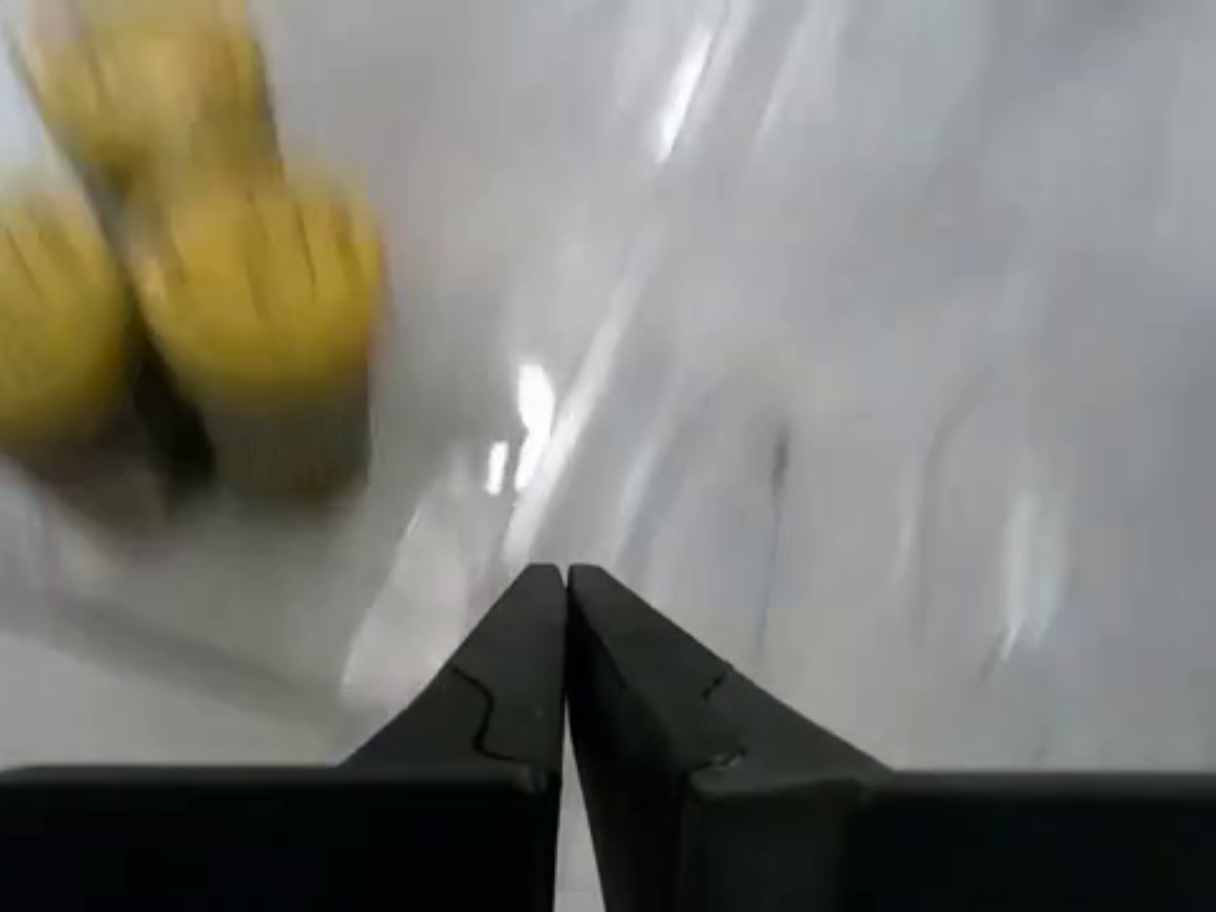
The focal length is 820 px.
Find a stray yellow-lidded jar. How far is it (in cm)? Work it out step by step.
Pixel: (148, 79)
Edge pixels: (39, 103), (261, 63)
Size in pixels = sqrt((261 - 39)**2 + (103 - 63)**2) = 226 px
Physical size ~ 4.7 cm
Depth = focal length * physical size / size in pixels = 820 * 4.7 / 226 = 17.1 cm
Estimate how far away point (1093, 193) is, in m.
0.352
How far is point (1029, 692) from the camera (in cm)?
28.3
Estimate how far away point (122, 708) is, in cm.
23.6
